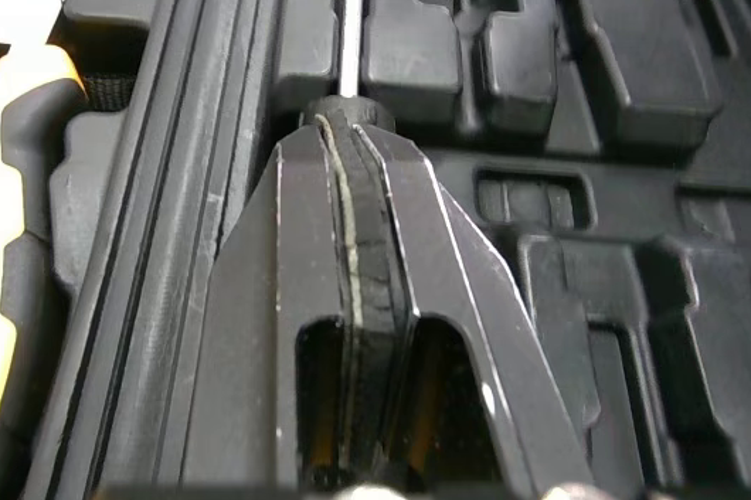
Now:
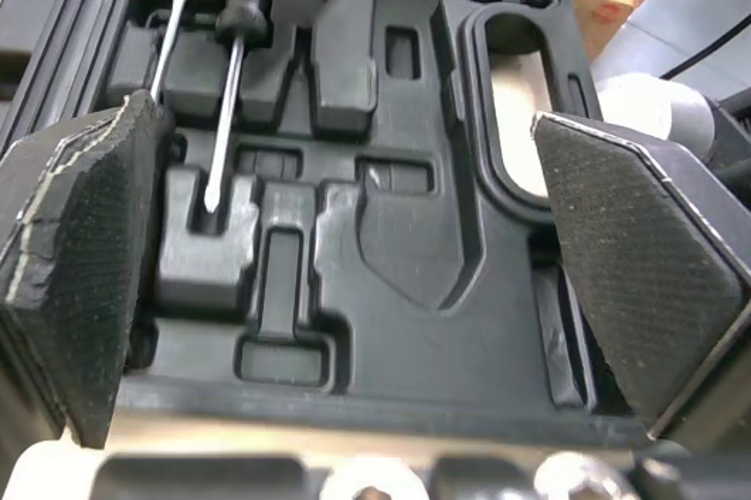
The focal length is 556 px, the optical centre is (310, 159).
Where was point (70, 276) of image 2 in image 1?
on the gripper
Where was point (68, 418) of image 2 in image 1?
on the gripper
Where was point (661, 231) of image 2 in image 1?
out of view
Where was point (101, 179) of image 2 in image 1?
on the gripper
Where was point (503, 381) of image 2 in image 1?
out of view
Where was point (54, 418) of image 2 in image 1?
on the gripper
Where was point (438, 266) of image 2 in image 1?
out of view
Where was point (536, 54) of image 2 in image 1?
out of view
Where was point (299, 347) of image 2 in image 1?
out of view
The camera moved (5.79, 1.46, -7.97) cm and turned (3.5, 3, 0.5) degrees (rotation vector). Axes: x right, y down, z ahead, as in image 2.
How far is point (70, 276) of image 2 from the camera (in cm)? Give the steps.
Match in image 1: it moves with the camera, so can't triangulate
Estimated depth ≈ 6.2 cm
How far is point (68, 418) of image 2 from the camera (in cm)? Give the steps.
Match in image 1: it moves with the camera, so can't triangulate
Estimated depth ≈ 6.5 cm
